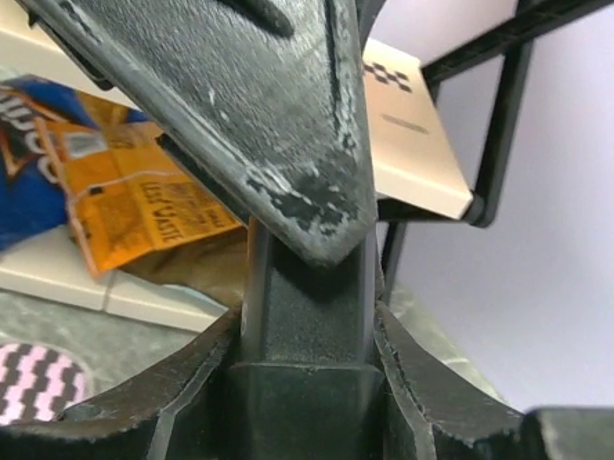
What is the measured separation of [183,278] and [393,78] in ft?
0.897

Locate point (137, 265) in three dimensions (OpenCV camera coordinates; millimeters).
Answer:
(-148, 32, 481)

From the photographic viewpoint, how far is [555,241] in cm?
54.8

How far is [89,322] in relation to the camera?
46.9 centimetres

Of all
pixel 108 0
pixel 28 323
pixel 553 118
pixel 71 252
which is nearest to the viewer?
pixel 108 0

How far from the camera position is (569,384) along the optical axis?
21.96 inches

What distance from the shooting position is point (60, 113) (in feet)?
1.730

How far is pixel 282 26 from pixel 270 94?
1.3 cm

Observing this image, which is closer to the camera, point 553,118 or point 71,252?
point 71,252

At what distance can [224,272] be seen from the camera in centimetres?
49.0

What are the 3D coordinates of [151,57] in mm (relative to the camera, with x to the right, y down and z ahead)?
(-25, -27, 88)

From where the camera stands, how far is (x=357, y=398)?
0.080 m

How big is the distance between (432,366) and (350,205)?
35mm

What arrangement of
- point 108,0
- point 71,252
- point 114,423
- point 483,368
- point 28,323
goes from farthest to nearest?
point 483,368 → point 71,252 → point 28,323 → point 108,0 → point 114,423

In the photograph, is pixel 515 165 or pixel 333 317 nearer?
pixel 333 317

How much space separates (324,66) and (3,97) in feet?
1.686

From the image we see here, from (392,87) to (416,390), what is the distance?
0.456 m

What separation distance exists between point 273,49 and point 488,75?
0.510m

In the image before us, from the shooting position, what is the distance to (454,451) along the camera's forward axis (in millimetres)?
45

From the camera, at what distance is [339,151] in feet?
0.269

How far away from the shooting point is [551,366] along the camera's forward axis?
56.9cm

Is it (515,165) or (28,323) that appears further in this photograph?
(515,165)

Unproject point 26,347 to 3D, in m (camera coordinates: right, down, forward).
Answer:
(-0.211, 0.089, 0.413)
